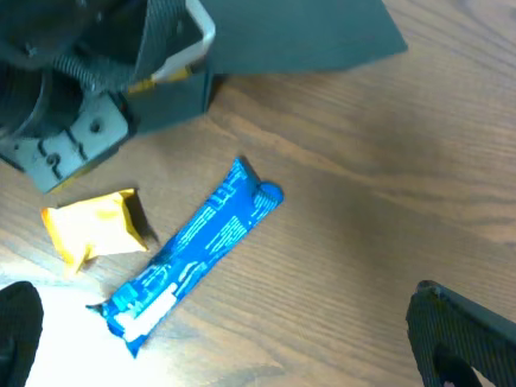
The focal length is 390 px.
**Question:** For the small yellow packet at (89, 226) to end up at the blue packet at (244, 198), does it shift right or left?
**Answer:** Right.

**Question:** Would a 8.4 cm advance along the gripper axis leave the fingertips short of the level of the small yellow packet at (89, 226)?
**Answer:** Yes.

